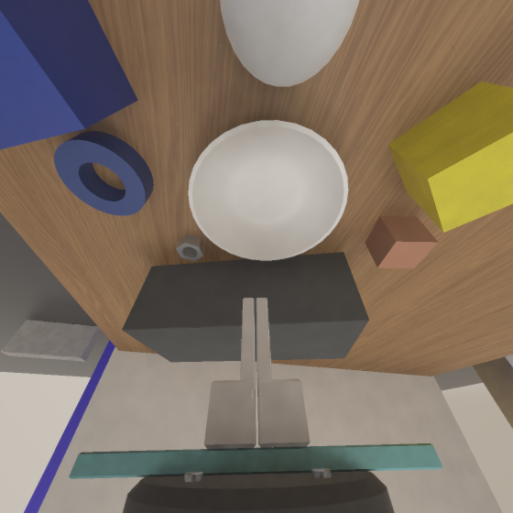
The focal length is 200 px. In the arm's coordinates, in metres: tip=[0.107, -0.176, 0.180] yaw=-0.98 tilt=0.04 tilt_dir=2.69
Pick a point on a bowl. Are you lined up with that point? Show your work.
Bowl: pixel (267, 190)
Spot straight below the gripper: (257, 197)
Error right in the image ≈ 0.009 m
Error up in the image ≈ 0.007 m
Image right, in the arm's axes = (cos(yaw), sin(yaw)) = (cos(-0.98), sin(-0.98)) = (0.557, -0.830)
Image up, in the arm's axes = (-sin(yaw), cos(yaw)) = (0.830, 0.557)
Move = error right × image right + error up × image up = 0.009 × (0.557, -0.830) + 0.007 × (0.830, 0.557) = (0.011, -0.004) m
Goal = tip + move = (0.107, -0.176) + (0.011, -0.004) = (0.118, -0.180) m
Length of the move = √(0.011² + (-0.004)²) = 0.012 m
Lined up (within 0.02 m)? 0.012 < 0.02, so yes
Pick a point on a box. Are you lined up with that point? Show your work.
Box: pixel (212, 308)
Spot straight below the gripper: (257, 197)
Error right in the image ≈ -0.046 m
Error up in the image ≈ -0.091 m
Image right, in the arm's axes = (cos(yaw), sin(yaw)) = (cos(-0.98), sin(-0.98)) = (0.557, -0.830)
Image up, in the arm's axes = (-sin(yaw), cos(yaw)) = (0.830, 0.557)
Move = error right × image right + error up × image up = -0.046 × (0.557, -0.830) + (-0.091) × (0.830, 0.557) = (-0.101, -0.013) m
Goal = tip + move = (0.107, -0.176) + (-0.101, -0.013) = (0.006, -0.189) m
Length of the move = √((-0.101)² + (-0.013)²) = 0.102 m
Lined up (within 0.02 m)? 0.102 ≥ 0.02, so no
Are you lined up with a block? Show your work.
Block: pixel (55, 70)
Spot straight below the gripper: (257, 197)
Error right in the image ≈ -0.082 m
Error up in the image ≈ 0.089 m
Image right, in the arm's axes = (cos(yaw), sin(yaw)) = (cos(-0.98), sin(-0.98)) = (0.557, -0.830)
Image up, in the arm's axes = (-sin(yaw), cos(yaw)) = (0.830, 0.557)
Move = error right × image right + error up × image up = -0.082 × (0.557, -0.830) + 0.089 × (0.830, 0.557) = (0.028, 0.118) m
Goal = tip + move = (0.107, -0.176) + (0.028, 0.118) = (0.135, -0.058) m
Length of the move = √(0.028² + 0.118²) = 0.121 m
Lined up (within 0.02 m)? 0.121 ≥ 0.02, so no
